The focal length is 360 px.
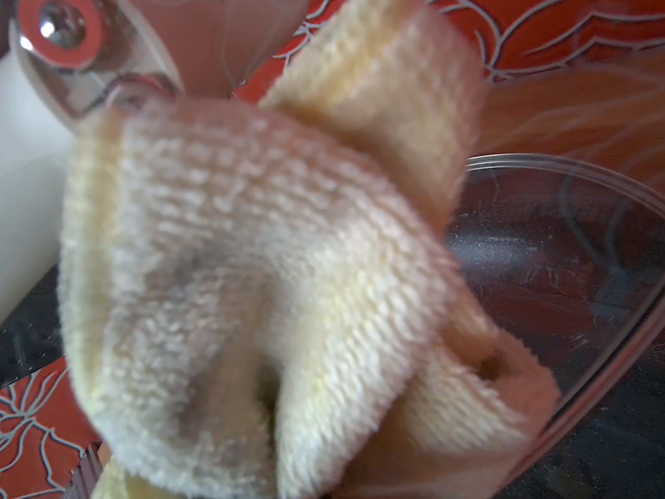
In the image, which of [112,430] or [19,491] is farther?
[19,491]

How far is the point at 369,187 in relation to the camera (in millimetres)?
56

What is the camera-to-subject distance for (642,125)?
1.184 feet

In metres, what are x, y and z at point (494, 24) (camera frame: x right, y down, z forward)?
(0.177, -0.235, 0.445)

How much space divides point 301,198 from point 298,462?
0.05 meters

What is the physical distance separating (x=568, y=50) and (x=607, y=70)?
0.05 meters

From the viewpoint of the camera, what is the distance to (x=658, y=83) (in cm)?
37.2

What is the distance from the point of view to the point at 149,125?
0.05 m

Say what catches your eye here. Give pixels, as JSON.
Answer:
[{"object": "cloth", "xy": [253, 287]}]

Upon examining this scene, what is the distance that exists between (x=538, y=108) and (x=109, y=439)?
0.49 meters

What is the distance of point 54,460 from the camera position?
602mm

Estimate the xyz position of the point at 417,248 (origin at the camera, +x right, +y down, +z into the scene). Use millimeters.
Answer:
(12, 0, 56)

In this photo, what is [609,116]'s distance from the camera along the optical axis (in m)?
0.38

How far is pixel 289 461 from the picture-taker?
0.235ft

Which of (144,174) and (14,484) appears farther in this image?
(14,484)

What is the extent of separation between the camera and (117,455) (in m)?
0.06

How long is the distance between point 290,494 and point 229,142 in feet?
0.21
